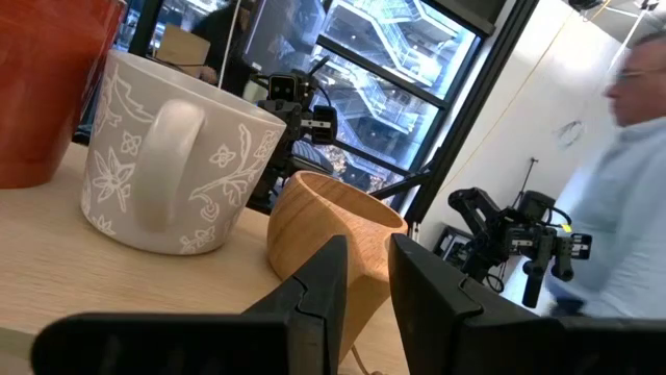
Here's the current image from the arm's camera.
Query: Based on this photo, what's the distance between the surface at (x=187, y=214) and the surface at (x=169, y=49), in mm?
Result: They're about 1227 millimeters apart.
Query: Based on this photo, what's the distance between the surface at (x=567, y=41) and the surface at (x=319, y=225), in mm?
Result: They're about 3696 millimeters apart.
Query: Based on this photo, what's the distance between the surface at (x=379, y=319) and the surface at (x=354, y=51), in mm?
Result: They're about 3351 millimeters apart.
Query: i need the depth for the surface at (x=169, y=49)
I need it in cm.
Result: Approximately 118.0 centimeters.
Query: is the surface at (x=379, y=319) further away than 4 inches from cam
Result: yes
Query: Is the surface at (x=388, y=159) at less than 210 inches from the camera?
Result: yes
